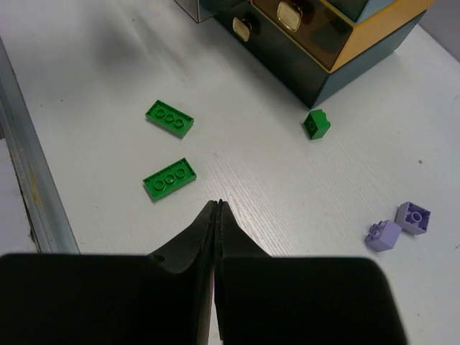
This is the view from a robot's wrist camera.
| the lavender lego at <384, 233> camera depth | 14 inches |
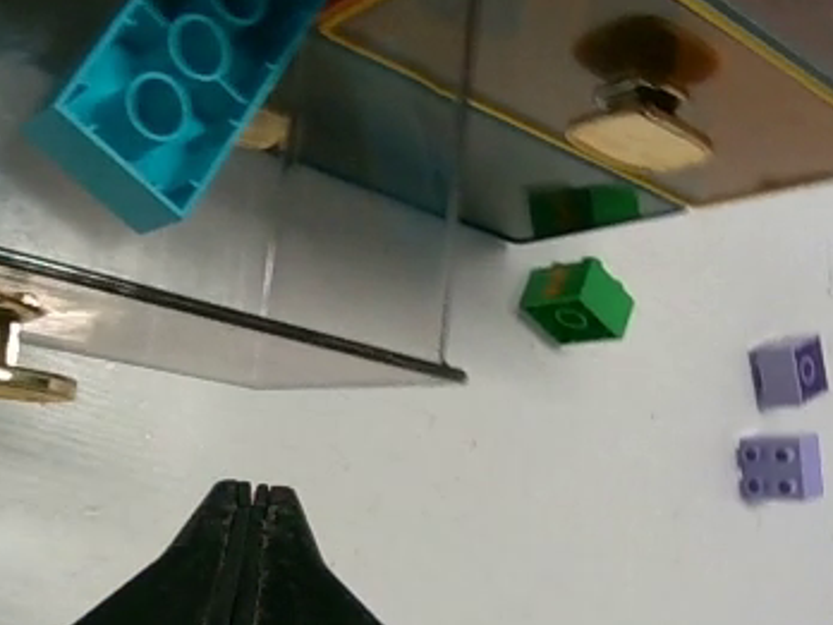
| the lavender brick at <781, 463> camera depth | 19 inches |
